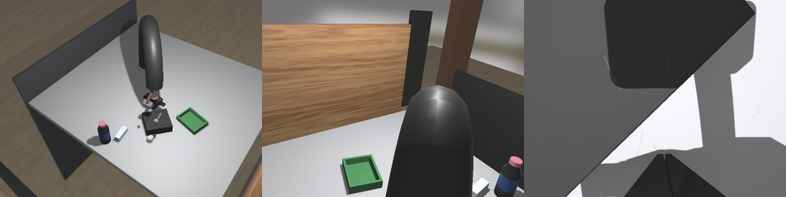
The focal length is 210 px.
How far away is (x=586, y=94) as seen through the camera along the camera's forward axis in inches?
2.50

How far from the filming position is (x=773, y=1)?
0.100 meters

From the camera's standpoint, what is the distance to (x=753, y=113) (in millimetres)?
115

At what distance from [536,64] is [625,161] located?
7.7cm

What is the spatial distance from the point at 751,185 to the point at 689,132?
0.054 meters

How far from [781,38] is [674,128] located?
0.230 ft

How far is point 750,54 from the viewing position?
106mm

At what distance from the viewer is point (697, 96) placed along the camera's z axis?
11.1 centimetres

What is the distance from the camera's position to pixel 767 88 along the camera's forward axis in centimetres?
11.1

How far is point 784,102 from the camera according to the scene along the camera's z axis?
114 mm

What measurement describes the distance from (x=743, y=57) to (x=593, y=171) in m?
0.104

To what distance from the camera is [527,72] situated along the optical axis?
0.061 meters

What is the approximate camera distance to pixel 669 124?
0.115 metres

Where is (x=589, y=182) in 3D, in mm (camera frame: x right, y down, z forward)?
(-39, 50, 123)

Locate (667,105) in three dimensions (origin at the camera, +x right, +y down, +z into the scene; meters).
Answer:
(0.007, 0.003, 0.111)

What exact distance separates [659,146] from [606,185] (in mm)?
41

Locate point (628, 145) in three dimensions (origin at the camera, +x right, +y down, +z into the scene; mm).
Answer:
(-15, 27, 117)
